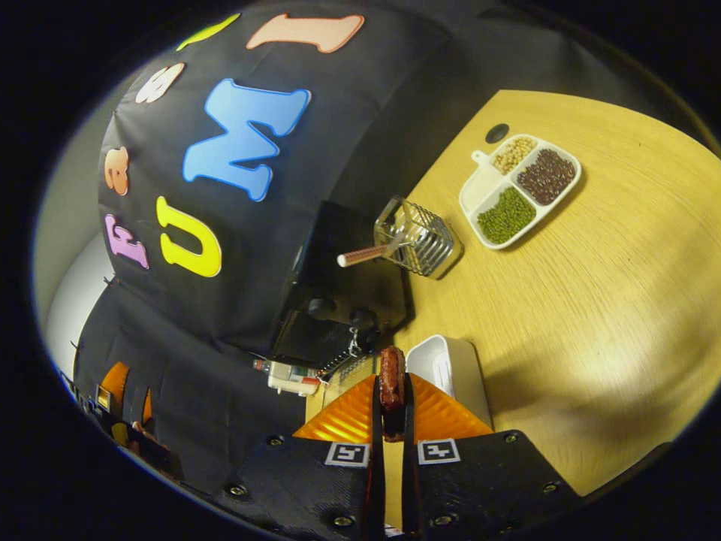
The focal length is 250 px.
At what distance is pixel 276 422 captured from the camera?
114.0cm

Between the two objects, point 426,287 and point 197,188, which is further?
point 197,188

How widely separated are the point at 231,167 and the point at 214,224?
0.212m

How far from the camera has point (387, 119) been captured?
0.401 meters

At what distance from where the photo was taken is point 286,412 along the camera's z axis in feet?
3.637

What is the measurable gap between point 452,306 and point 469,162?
0.901 feet

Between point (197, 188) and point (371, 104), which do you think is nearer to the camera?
point (371, 104)

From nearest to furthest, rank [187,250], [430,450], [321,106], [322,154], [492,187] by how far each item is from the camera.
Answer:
[430,450] → [492,187] → [321,106] → [322,154] → [187,250]

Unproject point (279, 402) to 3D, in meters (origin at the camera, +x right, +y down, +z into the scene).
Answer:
(-0.459, 0.791, 1.064)

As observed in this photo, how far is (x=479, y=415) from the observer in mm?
153

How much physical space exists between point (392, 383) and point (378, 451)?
0.044m

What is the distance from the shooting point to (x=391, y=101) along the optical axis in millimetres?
366

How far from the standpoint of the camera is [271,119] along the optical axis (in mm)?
408

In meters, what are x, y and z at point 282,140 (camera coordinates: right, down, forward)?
(-0.187, -0.333, 0.452)

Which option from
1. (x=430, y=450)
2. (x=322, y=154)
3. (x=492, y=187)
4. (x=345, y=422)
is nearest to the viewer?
(x=430, y=450)

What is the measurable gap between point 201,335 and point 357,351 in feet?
3.250

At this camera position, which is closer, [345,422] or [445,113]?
[345,422]

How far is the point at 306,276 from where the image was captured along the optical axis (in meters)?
0.306

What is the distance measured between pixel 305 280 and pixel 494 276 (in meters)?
0.227

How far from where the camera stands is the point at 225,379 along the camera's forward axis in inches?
37.91

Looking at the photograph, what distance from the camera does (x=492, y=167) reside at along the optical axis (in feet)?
0.836

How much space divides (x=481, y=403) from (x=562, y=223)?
0.205m

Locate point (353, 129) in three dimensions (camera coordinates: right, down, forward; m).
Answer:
(-0.025, -0.334, 0.426)
